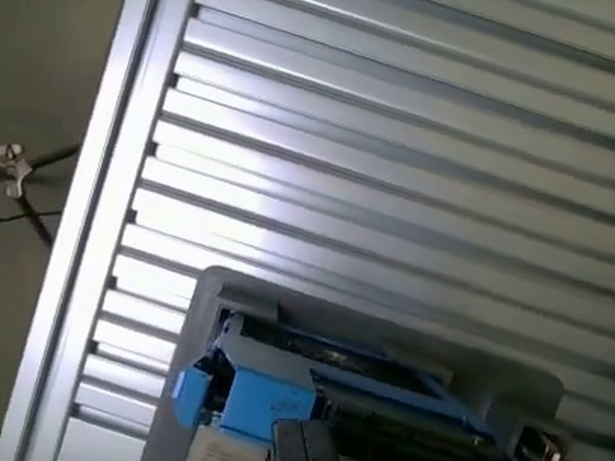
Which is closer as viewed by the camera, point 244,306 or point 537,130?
point 244,306

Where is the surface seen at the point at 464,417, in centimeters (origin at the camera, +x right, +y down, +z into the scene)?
(5.8, 7.0, 22.3)

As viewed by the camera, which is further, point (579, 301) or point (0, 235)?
point (0, 235)

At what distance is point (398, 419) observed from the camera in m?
0.194

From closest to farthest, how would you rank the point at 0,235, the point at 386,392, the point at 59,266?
1. the point at 386,392
2. the point at 59,266
3. the point at 0,235

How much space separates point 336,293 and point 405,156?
0.284ft

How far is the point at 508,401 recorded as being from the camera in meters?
0.339

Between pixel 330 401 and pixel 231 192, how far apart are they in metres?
0.177

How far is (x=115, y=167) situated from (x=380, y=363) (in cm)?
18.3

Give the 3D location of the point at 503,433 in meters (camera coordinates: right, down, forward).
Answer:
(0.102, 0.106, 0.313)

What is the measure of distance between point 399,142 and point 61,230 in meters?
0.200

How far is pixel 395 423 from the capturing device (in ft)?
0.622

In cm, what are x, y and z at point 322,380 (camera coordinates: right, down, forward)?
(0.5, 5.4, 21.2)

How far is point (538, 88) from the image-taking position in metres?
0.346

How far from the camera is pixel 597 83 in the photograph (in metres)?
0.347

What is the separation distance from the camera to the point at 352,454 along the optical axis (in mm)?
185

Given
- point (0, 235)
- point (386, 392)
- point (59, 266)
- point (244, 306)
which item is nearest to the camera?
point (386, 392)

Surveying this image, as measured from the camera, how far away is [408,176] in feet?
1.125

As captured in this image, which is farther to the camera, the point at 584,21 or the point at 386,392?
the point at 584,21

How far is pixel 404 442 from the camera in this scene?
18.8 cm

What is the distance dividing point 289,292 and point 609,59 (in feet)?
0.716

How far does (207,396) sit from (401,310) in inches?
7.40

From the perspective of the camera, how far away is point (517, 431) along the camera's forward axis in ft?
0.997
